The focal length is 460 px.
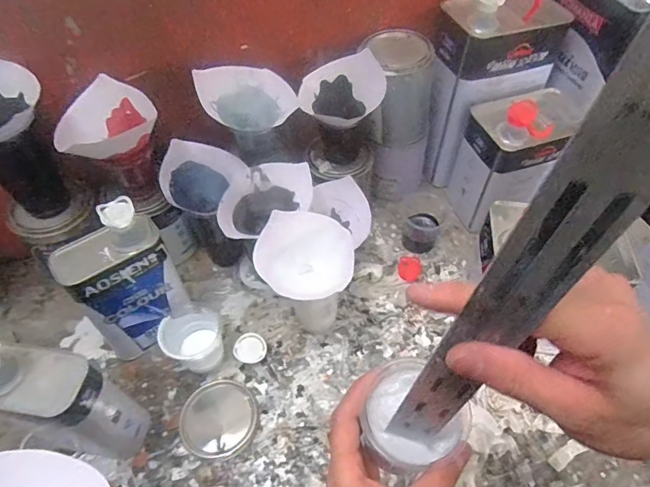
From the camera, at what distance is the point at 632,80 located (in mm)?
109

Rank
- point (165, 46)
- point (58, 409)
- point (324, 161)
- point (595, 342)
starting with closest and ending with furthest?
point (595, 342) < point (58, 409) < point (165, 46) < point (324, 161)

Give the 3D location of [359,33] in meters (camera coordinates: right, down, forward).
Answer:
(0.051, -0.307, 0.669)

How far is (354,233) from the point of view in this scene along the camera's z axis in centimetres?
67.9

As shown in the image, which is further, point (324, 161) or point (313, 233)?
point (324, 161)

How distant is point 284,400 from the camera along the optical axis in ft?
1.97

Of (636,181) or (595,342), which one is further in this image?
(595,342)

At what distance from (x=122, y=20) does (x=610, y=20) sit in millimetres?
640

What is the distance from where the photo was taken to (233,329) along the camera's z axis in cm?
66.8

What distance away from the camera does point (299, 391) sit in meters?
0.61

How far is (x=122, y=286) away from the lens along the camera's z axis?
55.0cm

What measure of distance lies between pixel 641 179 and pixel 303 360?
0.55 m

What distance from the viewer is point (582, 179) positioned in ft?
0.43

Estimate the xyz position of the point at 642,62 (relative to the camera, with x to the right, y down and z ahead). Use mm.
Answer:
(76, -44, 106)

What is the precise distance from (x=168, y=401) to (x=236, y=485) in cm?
14.6

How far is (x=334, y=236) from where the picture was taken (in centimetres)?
54.9

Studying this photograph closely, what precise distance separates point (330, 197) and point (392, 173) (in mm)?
149

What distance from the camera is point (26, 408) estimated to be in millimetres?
436

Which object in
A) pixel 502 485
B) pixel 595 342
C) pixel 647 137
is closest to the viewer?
pixel 647 137

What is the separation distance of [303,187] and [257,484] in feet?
1.21

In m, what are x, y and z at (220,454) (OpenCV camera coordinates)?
(-0.125, 0.255, 0.560)

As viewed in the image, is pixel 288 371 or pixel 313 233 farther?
pixel 288 371

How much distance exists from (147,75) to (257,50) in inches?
5.81
